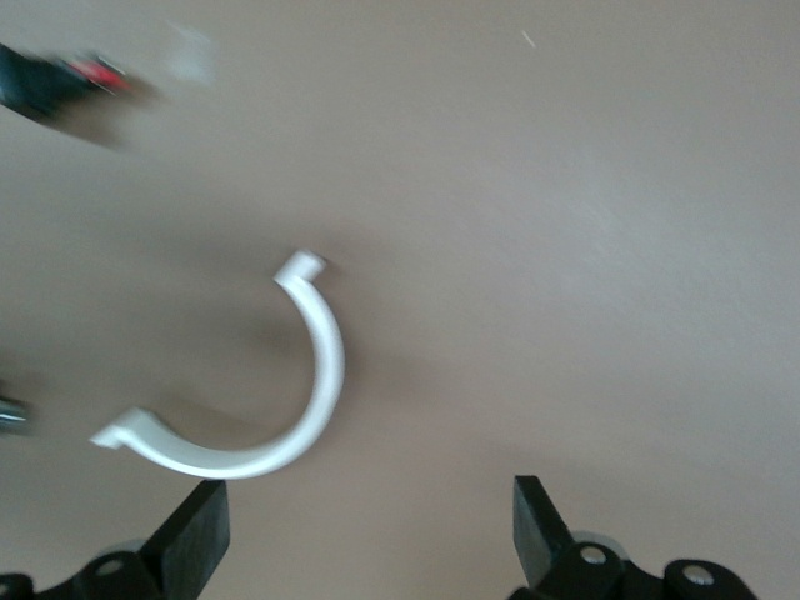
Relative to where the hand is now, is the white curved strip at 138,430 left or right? left
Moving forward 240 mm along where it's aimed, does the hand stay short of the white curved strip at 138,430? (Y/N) N
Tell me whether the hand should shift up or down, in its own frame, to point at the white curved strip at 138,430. down
